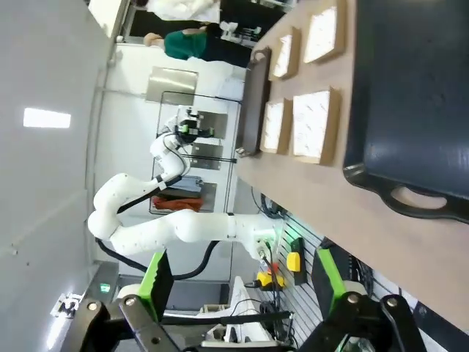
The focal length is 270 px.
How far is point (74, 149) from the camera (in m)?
3.19
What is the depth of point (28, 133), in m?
1.98
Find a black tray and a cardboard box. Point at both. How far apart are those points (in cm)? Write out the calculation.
Black tray: pixel (407, 141), depth ≈ 28.1 cm
Cardboard box: pixel (279, 110), depth ≈ 67.1 cm
Gap in the image plane ≈ 17.0 cm
Depth gap = 67.1 - 28.1 = 39.0 cm
Total distance = √(gap in the image plane² + depth gap²) = √(17.0² + 39.0²) = 42.5 cm
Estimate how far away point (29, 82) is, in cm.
181.0
